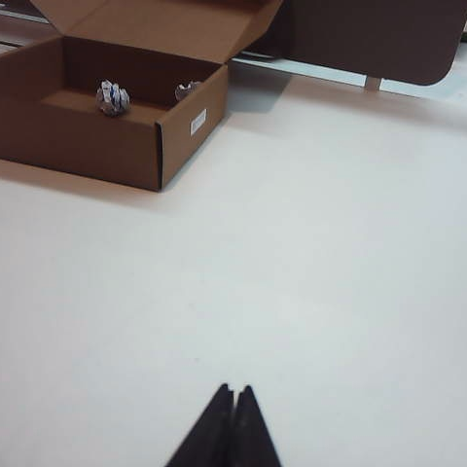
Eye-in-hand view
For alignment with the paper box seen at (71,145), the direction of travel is left.
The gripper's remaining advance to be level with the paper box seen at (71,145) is 29cm.
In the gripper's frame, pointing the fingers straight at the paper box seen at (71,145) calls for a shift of 17cm to the left and 5cm down.
